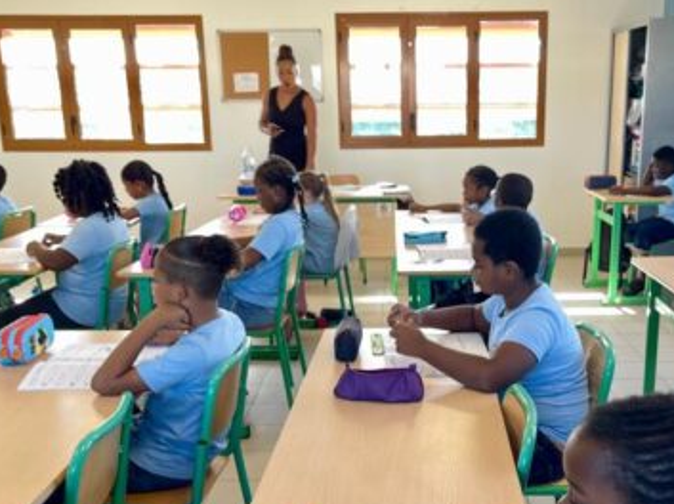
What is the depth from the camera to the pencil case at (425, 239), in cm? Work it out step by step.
Opposite edges: (403, 239), (446, 237)
Real size across the line of sight ≈ 21.9 cm
Size in pixels = √((446 - 403)² + (239 - 237)²) = 43 px
Focal length ≈ 840 px
Distance from the camera = focal length · real size / size in pixels = 840 · 21.9 / 43 = 427.8 cm
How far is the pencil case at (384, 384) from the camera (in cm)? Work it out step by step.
Opposite edges: (334, 387), (423, 384)
Real size across the line of sight ≈ 21.4 cm
Size in pixels = √((423 - 334)² + (387 - 384)²) = 89 px
Distance from the camera = focal length · real size / size in pixels = 840 · 21.4 / 89 = 202.0 cm
